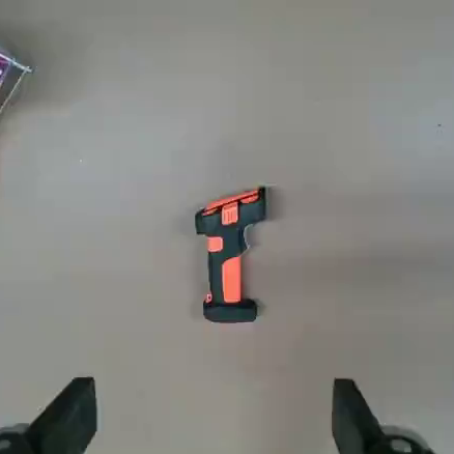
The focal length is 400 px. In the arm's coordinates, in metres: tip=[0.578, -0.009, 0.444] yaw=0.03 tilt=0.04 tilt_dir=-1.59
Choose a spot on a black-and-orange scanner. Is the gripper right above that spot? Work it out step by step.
Black-and-orange scanner: at (231, 253)
Where the gripper would land: (237, 243)
Gap right in the image ≈ -0.008 m
Gap up in the image ≈ -0.015 m
Image right, in the arm's axes = (cos(yaw), sin(yaw)) = (cos(0.03), sin(0.03)) = (1.000, 0.030)
Image up, in the arm's axes = (-sin(yaw), cos(yaw)) = (-0.030, 1.000)
Move = gap right × image right + gap up × image up = -0.008 × (1.000, 0.030) + (-0.015) × (-0.030, 1.000) = (-0.008, -0.015) m
Target = tip + move = (0.578, -0.009) + (-0.008, -0.015) = (0.570, -0.024) m
Distance to move = √((-0.008)² + (-0.015)²) = 0.017 m
Lined up (within 0.02 m)? 0.017 < 0.02, so yes
